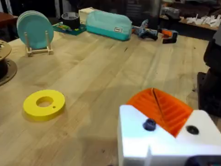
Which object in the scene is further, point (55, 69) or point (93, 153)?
point (55, 69)

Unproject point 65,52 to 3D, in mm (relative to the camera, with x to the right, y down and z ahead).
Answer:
(-167, -112, 628)

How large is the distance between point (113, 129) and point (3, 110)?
9.80 inches

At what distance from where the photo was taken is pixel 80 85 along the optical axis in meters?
0.47

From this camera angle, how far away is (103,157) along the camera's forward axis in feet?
0.99

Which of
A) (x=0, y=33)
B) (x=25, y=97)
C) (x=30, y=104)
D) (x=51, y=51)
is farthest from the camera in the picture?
(x=0, y=33)

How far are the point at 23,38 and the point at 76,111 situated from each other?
36.9 centimetres

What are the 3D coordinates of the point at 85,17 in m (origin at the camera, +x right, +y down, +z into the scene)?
(-0.139, -0.362, 0.937)

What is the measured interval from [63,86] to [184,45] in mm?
610

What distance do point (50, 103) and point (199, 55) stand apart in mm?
619

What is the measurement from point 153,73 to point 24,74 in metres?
0.40

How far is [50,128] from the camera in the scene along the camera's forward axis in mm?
342

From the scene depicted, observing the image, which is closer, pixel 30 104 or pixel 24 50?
pixel 30 104

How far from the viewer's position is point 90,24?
80.2 centimetres

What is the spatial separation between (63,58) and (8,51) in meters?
0.17

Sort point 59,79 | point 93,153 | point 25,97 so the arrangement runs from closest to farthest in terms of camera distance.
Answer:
point 93,153 < point 25,97 < point 59,79

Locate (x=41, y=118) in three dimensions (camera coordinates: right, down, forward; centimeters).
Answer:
(-14.4, 7.4, 35.1)

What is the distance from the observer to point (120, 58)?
62.9 centimetres

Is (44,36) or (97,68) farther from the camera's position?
(44,36)

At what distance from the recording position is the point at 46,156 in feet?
0.96

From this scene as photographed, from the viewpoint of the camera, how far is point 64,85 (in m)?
0.46

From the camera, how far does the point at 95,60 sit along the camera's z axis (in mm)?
599

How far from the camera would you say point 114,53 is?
0.66m
